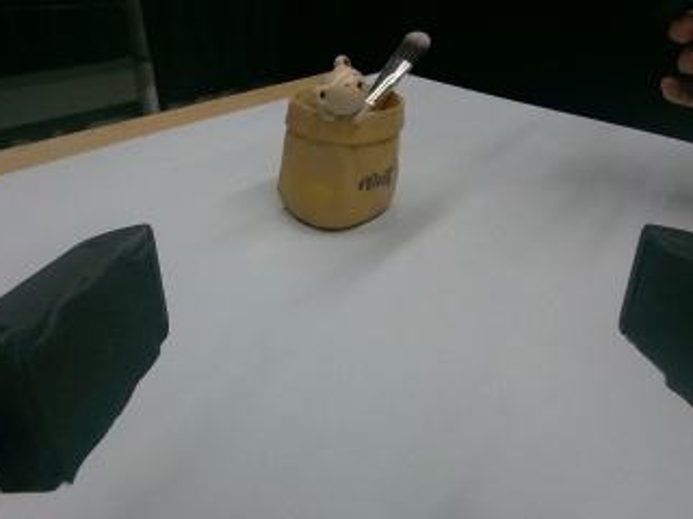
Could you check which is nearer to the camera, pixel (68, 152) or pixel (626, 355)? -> pixel (626, 355)
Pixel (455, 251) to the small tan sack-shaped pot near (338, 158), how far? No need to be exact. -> about 10cm
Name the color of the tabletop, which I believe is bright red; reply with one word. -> White
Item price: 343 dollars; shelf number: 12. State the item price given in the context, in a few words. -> 343 dollars
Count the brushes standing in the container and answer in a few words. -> Just one brush.
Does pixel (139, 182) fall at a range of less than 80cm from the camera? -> yes
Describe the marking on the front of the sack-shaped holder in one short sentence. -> It has dark, stylized lettering on it.
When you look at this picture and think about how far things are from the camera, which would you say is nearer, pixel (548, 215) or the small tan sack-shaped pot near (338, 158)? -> the small tan sack-shaped pot near (338, 158)
